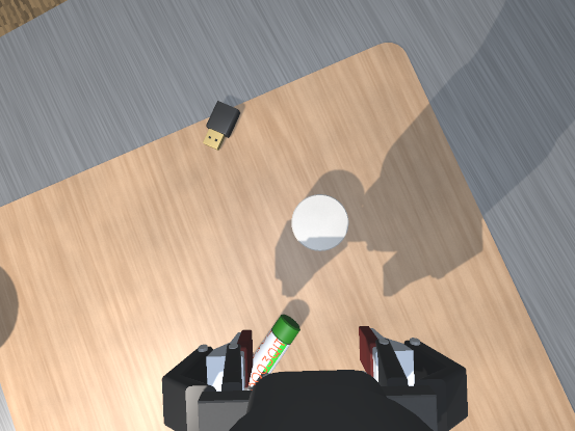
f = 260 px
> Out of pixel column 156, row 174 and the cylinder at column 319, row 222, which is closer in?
The cylinder at column 319, row 222.
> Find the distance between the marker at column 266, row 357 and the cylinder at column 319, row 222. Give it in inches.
3.8 inches.
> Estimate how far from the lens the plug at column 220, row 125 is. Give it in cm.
18.7 centimetres.
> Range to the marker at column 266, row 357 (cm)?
16.8 centimetres.
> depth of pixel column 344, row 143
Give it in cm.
19.1 centimetres.
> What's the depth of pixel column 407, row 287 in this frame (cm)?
18.5 centimetres.
